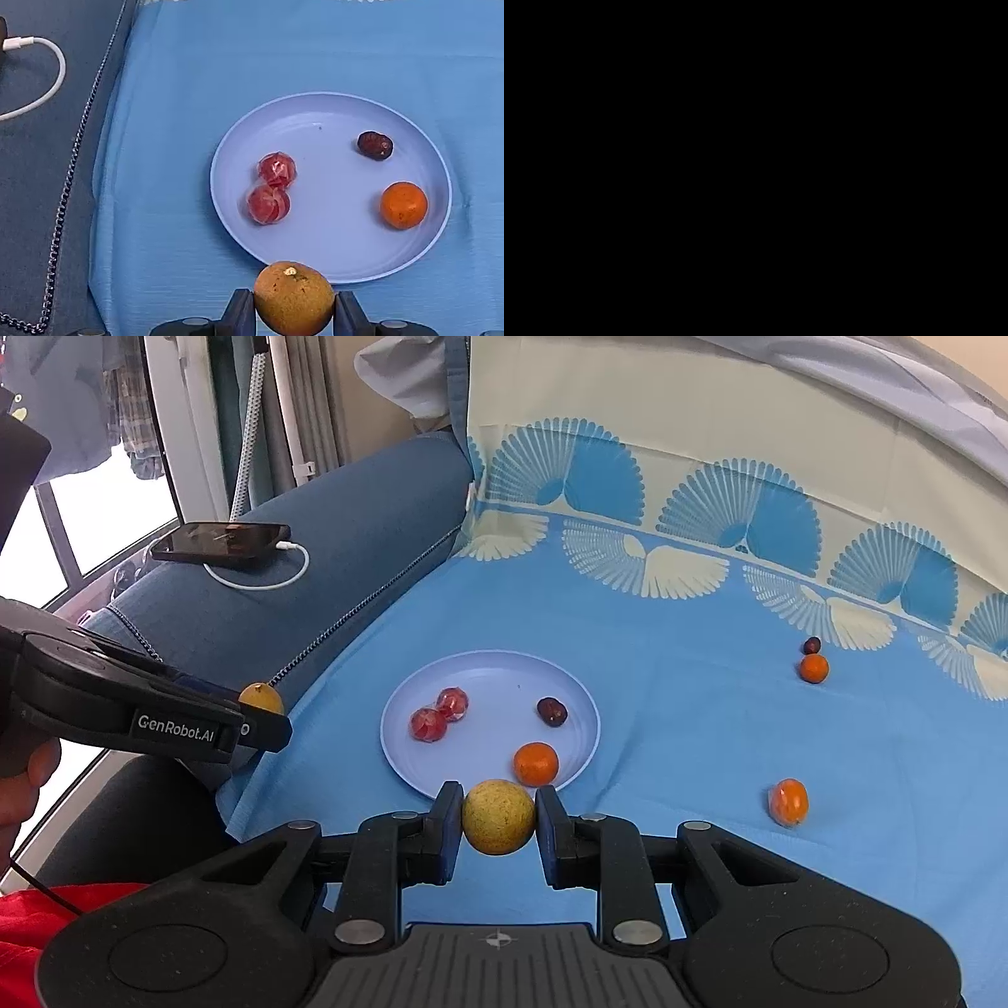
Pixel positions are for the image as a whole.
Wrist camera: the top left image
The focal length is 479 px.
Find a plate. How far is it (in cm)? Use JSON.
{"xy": [246, 132], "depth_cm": 41.7}
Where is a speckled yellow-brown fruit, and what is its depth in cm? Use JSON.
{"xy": [294, 298], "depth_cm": 14.1}
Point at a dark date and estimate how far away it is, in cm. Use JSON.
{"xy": [375, 145], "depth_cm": 41.3}
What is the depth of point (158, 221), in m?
0.372
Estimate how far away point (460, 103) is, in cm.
47.8
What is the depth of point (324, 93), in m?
0.440
